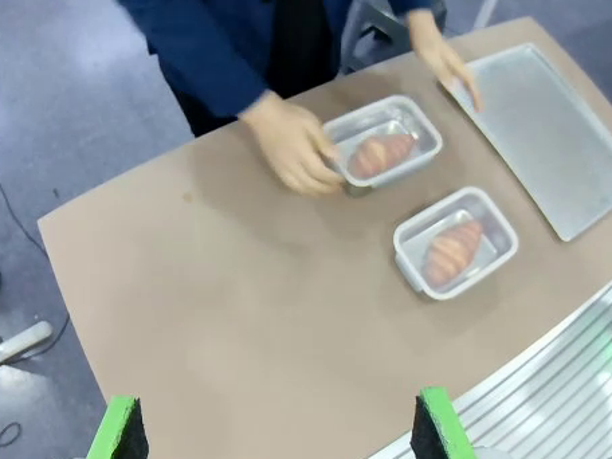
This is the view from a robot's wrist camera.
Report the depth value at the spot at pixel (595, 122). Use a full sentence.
The spot at pixel (595, 122) lies at roughly 36.6 inches from the camera.
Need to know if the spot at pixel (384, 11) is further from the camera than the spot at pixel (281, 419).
Yes.
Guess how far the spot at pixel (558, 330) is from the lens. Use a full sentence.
The picture puts the spot at pixel (558, 330) at a depth of 34.6 inches.
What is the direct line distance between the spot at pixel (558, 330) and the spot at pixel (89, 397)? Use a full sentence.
The straight-line distance between the spot at pixel (558, 330) and the spot at pixel (89, 397) is 57.6 inches.
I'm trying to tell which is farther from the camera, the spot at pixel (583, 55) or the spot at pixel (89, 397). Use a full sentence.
Between the spot at pixel (583, 55) and the spot at pixel (89, 397), the one lying at greater depth is the spot at pixel (583, 55).
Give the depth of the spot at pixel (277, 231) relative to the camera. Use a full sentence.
From the lens, the spot at pixel (277, 231) is about 30.7 inches away.
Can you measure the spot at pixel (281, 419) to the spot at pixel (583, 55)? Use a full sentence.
The vector from the spot at pixel (281, 419) to the spot at pixel (583, 55) has a length of 102.3 inches.
